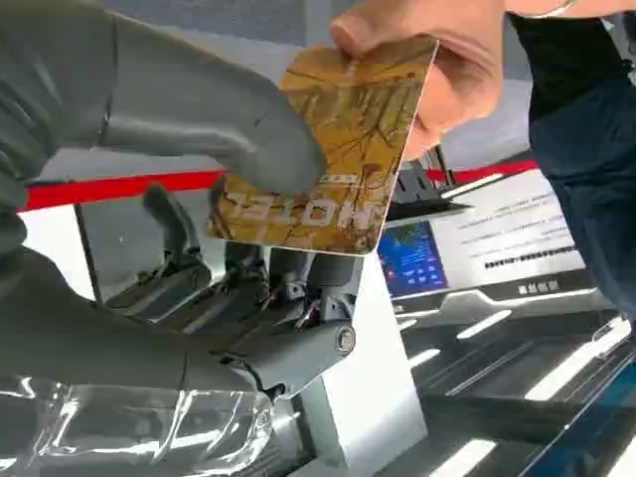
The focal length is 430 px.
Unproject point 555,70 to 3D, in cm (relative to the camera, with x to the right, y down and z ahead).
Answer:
(69.0, -49.1, 124.5)

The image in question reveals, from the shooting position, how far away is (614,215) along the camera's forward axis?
1200 millimetres

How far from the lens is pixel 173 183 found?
1.063 m

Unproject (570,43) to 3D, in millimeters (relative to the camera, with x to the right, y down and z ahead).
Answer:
(729, -563, 1230)

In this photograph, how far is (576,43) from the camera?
1225 millimetres

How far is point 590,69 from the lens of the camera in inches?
47.66

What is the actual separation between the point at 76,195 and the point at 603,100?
4.527 feet

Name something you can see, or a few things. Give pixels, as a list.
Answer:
- card (335, 150)

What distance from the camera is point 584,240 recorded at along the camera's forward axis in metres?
1.272

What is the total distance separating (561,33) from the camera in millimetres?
1239

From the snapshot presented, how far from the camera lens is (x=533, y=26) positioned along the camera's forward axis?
127.6 centimetres

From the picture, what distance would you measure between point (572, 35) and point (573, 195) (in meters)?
0.460

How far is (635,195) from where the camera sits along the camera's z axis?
1178 mm
